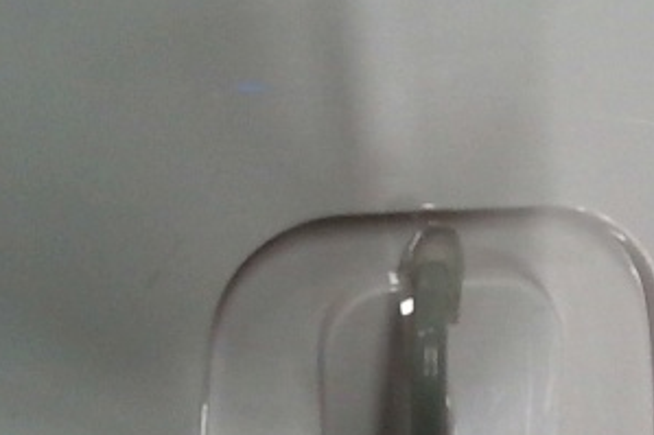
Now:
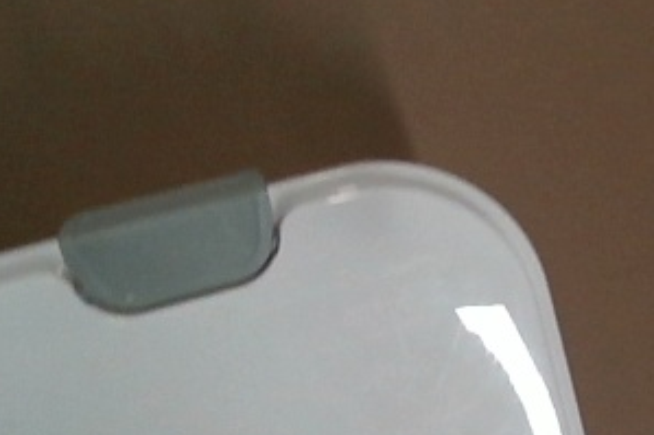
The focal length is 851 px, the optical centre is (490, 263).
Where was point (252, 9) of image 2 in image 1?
out of view
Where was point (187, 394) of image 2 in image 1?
out of view
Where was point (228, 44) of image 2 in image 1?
out of view
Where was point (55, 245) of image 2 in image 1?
out of view
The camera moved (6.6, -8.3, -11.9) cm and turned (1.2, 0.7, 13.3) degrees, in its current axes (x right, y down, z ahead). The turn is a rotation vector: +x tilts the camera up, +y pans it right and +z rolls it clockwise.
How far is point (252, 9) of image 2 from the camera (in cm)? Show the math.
Same point in image 1: out of view, so can't triangulate
Estimated depth ≈ 40.3 cm
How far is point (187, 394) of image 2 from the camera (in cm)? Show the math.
Same point in image 1: out of view, so can't triangulate
Estimated depth ≈ 27.1 cm
